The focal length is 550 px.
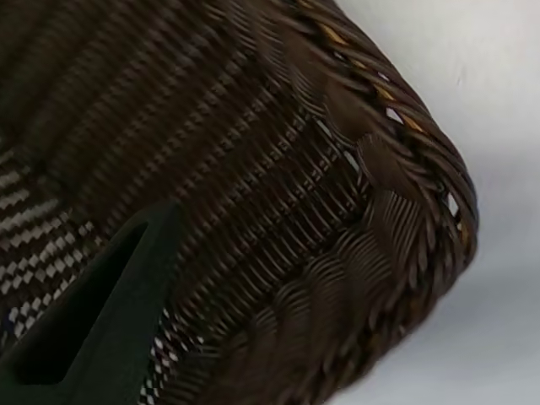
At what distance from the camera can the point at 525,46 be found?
24.0 cm

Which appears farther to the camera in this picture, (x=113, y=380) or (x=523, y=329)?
(x=523, y=329)

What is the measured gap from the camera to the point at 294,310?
0.267 meters

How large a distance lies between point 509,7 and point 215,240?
181 millimetres

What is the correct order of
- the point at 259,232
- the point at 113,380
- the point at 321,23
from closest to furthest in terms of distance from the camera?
the point at 113,380
the point at 321,23
the point at 259,232

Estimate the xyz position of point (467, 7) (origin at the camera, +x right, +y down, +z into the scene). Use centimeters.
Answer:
(9.1, -9.0, 24.5)

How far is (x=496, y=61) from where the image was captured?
0.244m

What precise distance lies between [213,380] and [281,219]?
87 mm

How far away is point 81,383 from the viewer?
0.259ft

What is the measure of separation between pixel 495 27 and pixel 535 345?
15.6 cm

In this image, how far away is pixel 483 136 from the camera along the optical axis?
25.1 cm

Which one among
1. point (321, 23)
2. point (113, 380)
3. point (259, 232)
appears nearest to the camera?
point (113, 380)

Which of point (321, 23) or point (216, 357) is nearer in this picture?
point (321, 23)

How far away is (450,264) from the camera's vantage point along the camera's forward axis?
0.611 feet

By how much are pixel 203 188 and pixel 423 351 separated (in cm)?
14.3

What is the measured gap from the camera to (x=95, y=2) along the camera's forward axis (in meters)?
0.295

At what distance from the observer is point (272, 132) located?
27.4cm

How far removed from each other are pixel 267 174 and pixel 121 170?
81 mm

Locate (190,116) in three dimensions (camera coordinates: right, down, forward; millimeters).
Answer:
(-39, -43, 287)

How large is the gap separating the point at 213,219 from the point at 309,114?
7.4 cm

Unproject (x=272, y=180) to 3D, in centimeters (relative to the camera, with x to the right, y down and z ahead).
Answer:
(0.2, -1.1, 27.7)

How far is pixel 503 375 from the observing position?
0.264 meters

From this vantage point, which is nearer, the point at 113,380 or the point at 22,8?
the point at 113,380
